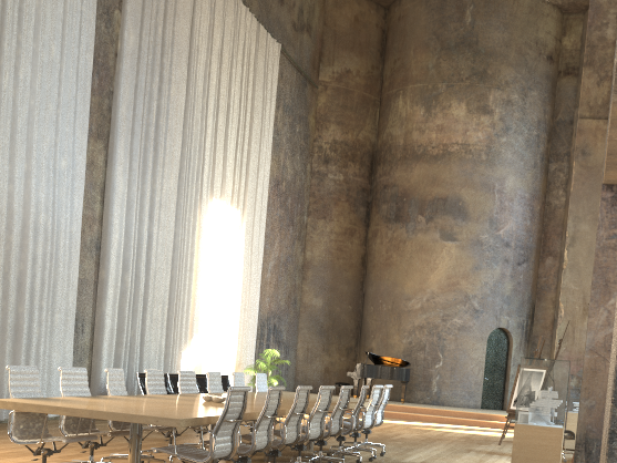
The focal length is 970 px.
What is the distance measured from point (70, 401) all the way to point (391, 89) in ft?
70.8

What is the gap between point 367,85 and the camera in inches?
1150

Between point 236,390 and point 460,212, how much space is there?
1969 centimetres

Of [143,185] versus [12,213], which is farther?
[143,185]

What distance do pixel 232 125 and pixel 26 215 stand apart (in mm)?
8157

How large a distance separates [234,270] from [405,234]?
673 cm

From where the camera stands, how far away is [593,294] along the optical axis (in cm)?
1246

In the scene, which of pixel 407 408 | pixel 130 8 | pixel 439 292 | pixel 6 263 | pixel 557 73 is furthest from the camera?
pixel 557 73

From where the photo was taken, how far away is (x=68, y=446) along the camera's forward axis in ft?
37.8

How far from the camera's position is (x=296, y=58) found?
86.9 ft

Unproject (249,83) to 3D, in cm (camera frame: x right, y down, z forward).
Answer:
(-126, -317, 2270)

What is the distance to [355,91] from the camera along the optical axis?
28929 mm

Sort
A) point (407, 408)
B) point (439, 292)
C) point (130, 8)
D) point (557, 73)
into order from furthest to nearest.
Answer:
point (557, 73) > point (439, 292) > point (407, 408) > point (130, 8)

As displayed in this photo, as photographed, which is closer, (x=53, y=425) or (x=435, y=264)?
(x=53, y=425)

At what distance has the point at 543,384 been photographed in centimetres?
5396

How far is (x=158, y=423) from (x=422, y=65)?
21761mm

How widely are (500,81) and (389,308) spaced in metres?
6.73

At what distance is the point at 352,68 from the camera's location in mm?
28935

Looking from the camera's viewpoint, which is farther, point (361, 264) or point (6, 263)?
point (361, 264)

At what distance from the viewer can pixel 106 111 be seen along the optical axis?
16835mm

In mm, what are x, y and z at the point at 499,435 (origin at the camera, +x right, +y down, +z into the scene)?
(4090, 4319, 20384)

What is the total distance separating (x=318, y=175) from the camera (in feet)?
92.7

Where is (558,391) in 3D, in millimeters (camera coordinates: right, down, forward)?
(13061, 8172, 49665)
